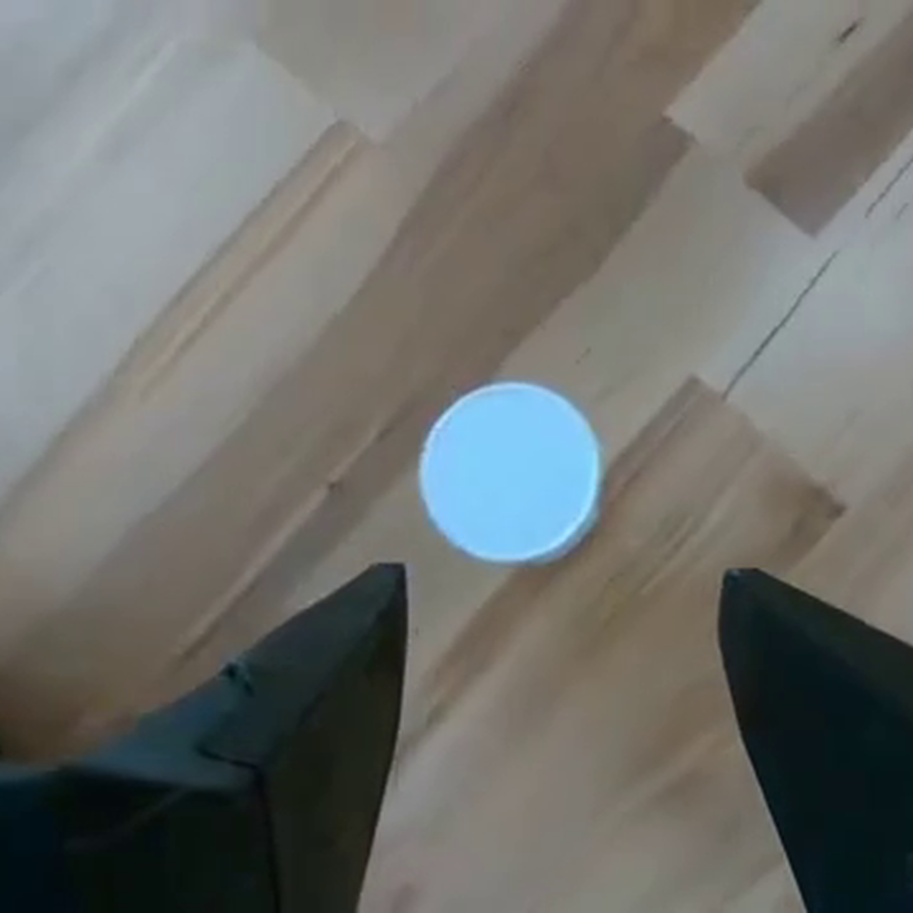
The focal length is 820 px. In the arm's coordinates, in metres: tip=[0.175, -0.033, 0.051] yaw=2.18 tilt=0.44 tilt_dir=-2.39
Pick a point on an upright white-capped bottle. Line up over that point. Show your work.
Upright white-capped bottle: at (511, 470)
Where the gripper would land: (573, 576)
Error right in the picture ≈ -0.010 m
Error up in the picture ≈ 0.019 m
Picture right, in the arm's axes = (cos(yaw), sin(yaw)) = (cos(2.18), sin(2.18)) = (-0.572, 0.820)
Picture up, in the arm's axes = (-sin(yaw), cos(yaw)) = (-0.820, -0.572)
Move = error right * picture right + error up * picture up = -0.010 * (-0.572, 0.820) + 0.019 * (-0.820, -0.572) = (-0.010, -0.019) m
Goal = tip + move = (0.175, -0.033) + (-0.010, -0.019) = (0.165, -0.052) m
Length of the move = sqrt((-0.010)^2 + (-0.019)^2) = 0.021 m
Already lined up (within 0.02 m)? 0.021 >= 0.02, so no
